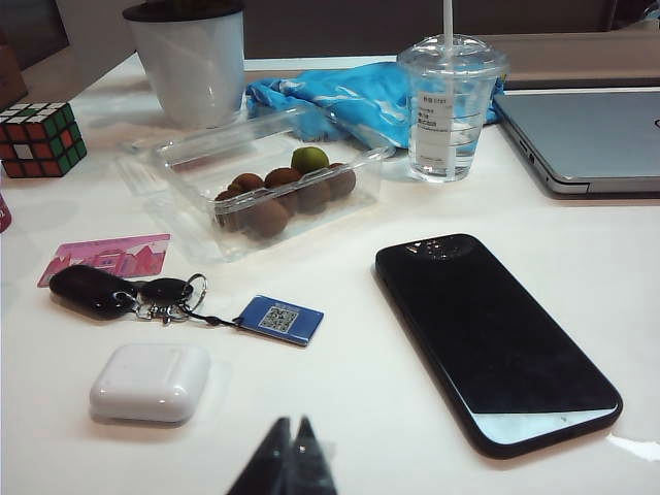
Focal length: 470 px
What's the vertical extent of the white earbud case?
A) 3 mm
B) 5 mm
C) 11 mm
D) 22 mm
D
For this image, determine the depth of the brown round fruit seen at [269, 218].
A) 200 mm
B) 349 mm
B
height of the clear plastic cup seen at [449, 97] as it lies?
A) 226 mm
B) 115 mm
B
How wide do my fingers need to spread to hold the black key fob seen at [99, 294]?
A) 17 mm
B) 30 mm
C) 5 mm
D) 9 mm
B
